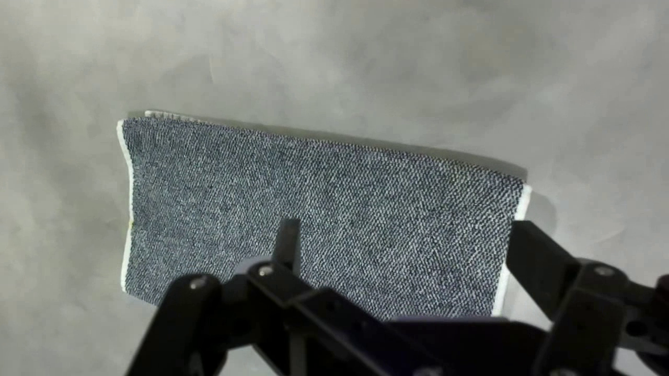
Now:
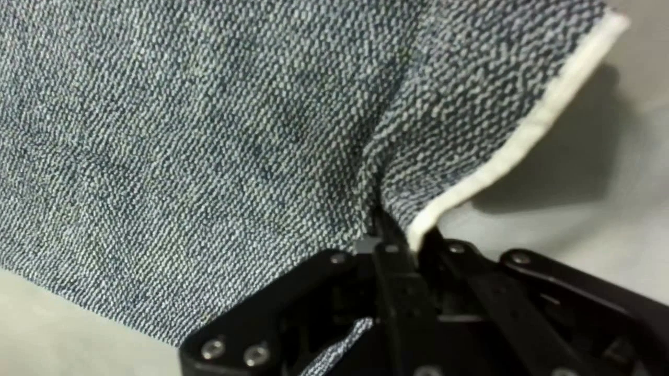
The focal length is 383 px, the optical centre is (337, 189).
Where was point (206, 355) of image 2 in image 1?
on the gripper
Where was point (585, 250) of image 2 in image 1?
hidden
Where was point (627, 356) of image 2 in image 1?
on the gripper
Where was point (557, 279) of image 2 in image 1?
on the gripper
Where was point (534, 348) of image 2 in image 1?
on the gripper
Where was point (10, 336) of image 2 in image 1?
out of view
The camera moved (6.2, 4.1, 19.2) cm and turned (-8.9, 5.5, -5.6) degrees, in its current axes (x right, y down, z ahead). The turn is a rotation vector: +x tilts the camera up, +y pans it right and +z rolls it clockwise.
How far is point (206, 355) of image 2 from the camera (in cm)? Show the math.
Same point in image 1: it moves with the camera, so can't triangulate
Estimated depth ≈ 8.1 cm
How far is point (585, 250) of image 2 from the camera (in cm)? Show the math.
Same point in image 1: hidden, so can't triangulate
Estimated depth ≈ 18.9 cm
